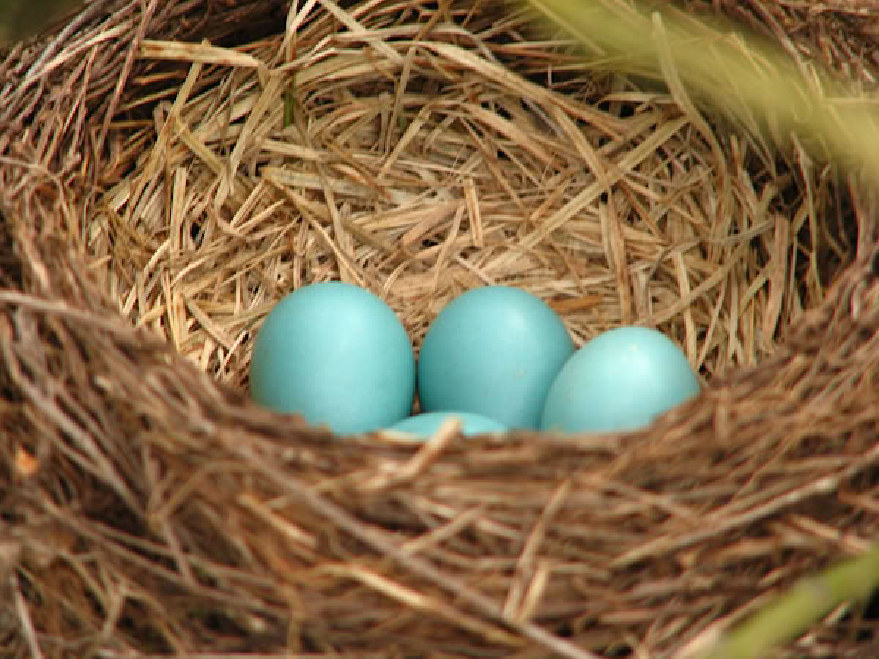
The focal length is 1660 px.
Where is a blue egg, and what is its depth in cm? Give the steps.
Location: (334, 359)
Endpoints: (260, 333), (413, 388)
Apparent span = √((413 − 260)² + (388 − 333)²) = 163 px
True span ≈ 2.1 cm
Depth = focal length × true span ÷ apparent span = 1660 × 2.1 ÷ 163 = 21.4 cm
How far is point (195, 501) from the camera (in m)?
0.173
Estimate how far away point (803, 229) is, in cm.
22.1
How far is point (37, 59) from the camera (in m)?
0.220
